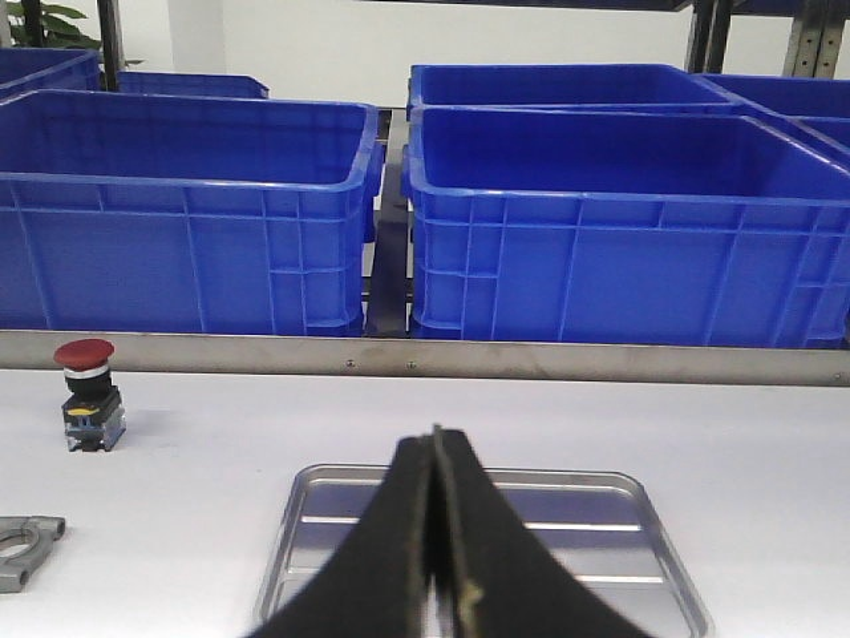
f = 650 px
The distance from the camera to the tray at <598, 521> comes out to 0.422 metres.
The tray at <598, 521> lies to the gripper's right.
